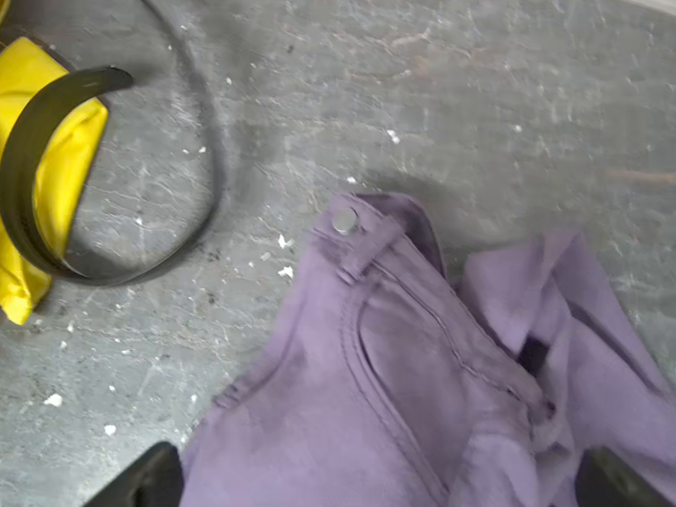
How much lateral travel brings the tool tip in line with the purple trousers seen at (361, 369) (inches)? Left 0.7 inches.
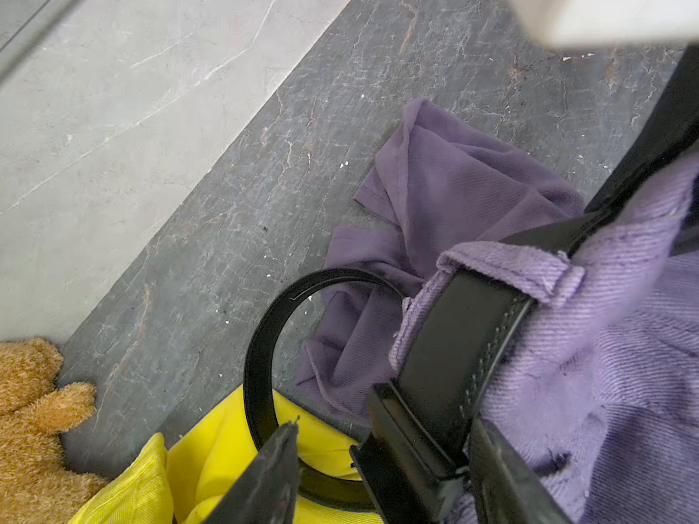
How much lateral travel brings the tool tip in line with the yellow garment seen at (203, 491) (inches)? Left 6.7 inches.
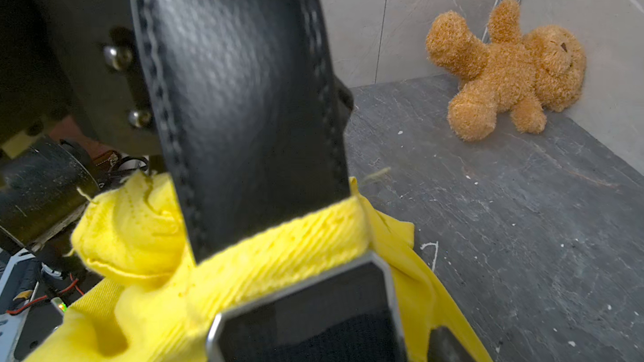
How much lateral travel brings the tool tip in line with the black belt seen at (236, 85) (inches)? Left 0.8 inches.
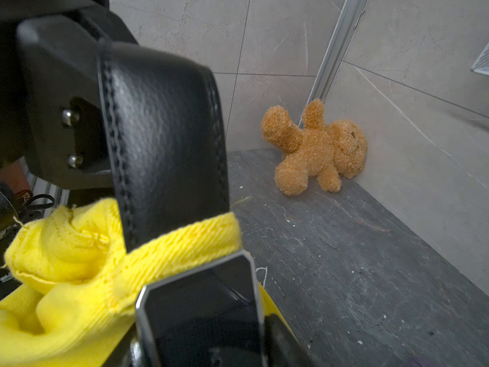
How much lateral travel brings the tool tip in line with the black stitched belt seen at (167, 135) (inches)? Left 0.5 inches.
